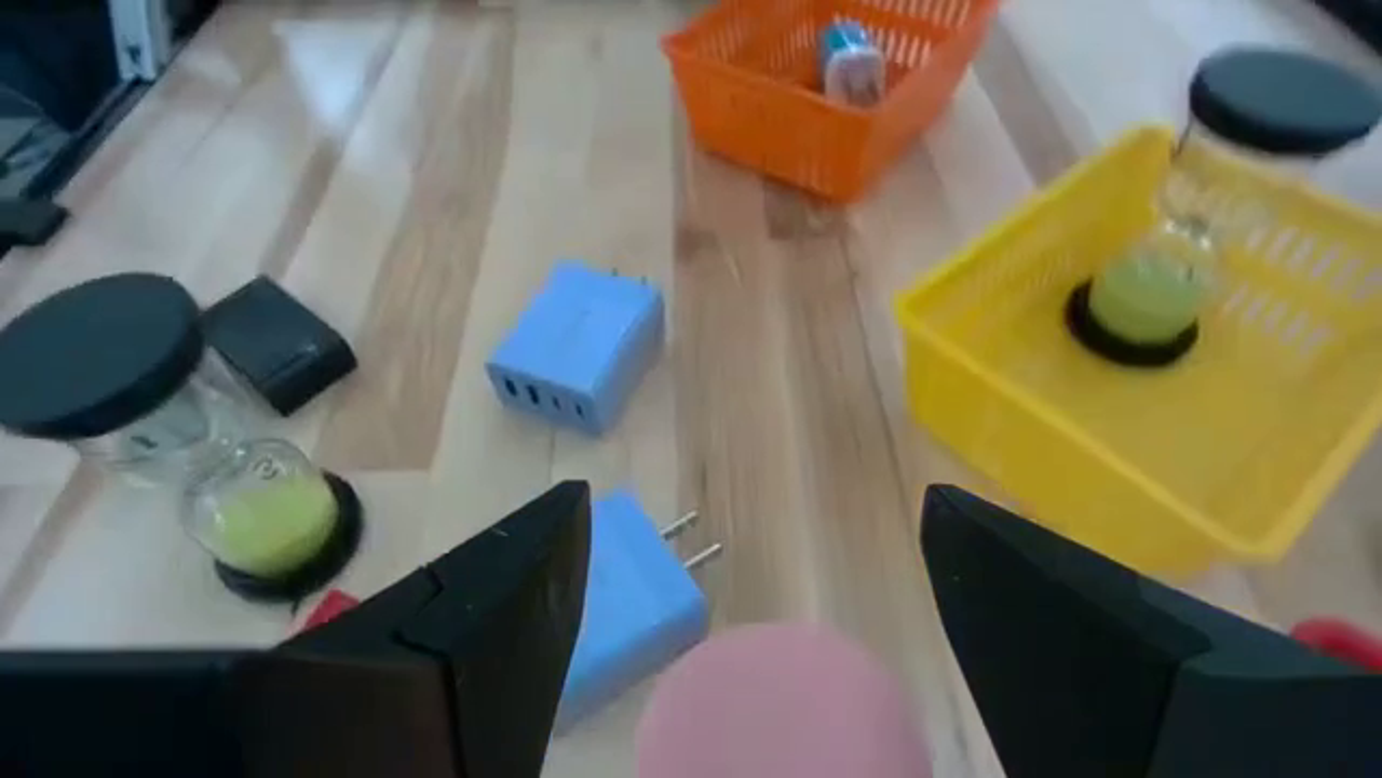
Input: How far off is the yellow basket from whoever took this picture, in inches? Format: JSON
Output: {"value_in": 9}
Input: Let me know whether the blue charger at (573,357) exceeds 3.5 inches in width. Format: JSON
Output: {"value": false}
